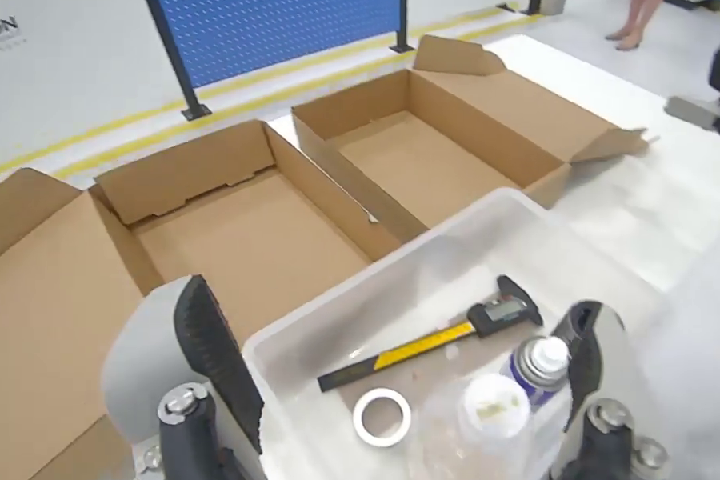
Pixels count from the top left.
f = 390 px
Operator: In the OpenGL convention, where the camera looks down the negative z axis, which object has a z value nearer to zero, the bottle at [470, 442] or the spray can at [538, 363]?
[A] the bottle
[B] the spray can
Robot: [A]
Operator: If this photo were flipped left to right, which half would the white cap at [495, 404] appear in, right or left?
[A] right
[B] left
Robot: [B]
